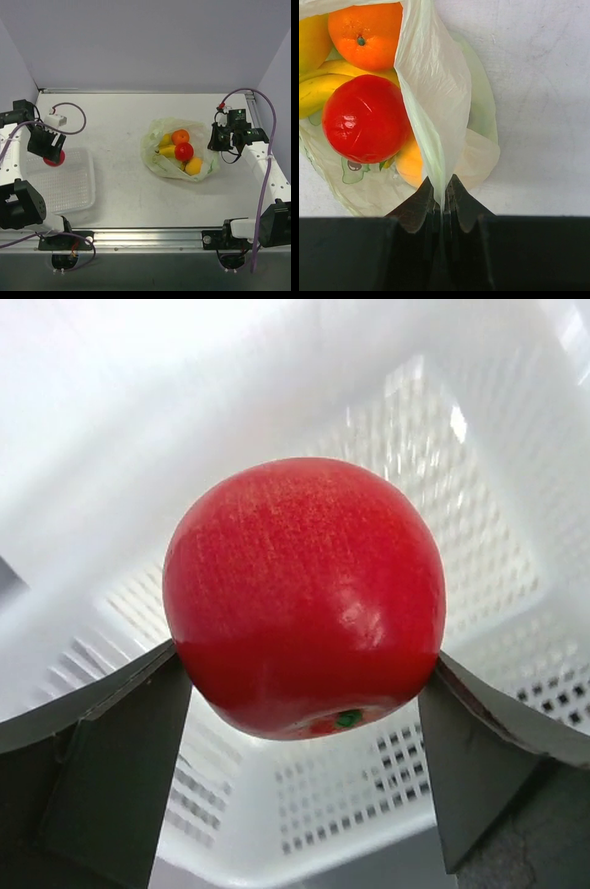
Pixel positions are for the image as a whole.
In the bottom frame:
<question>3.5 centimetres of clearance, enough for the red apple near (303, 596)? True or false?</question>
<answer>False.</answer>
